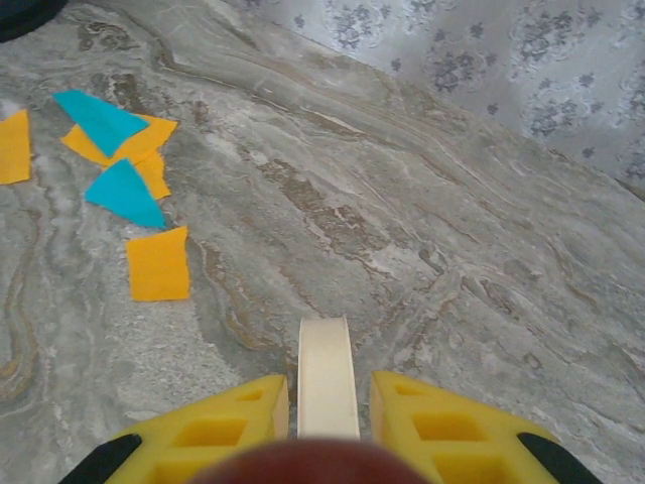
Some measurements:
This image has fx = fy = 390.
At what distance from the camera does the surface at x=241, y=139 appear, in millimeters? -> The surface at x=241, y=139 sits about 339 mm away.
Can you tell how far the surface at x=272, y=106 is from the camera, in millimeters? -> Around 369 mm.
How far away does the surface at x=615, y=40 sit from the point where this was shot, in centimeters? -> Approximately 34.7 cm.
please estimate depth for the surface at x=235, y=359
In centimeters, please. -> It's about 24.3 cm away.
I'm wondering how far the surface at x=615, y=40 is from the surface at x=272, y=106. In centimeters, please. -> It's about 31.2 cm.
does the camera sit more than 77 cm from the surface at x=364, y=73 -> No.
